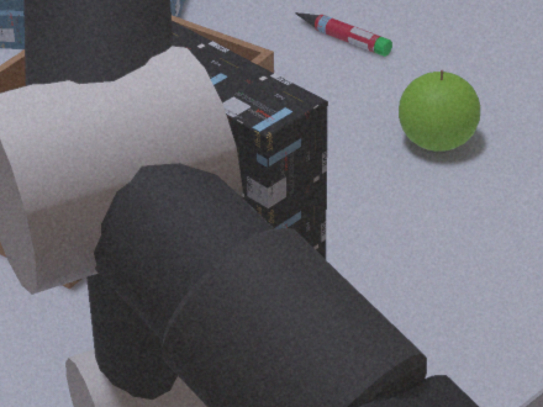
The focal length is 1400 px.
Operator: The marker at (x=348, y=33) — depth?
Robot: 56.8 inches
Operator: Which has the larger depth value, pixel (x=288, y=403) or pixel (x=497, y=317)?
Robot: Pixel (x=497, y=317)
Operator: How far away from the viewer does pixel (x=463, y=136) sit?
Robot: 50.0 inches
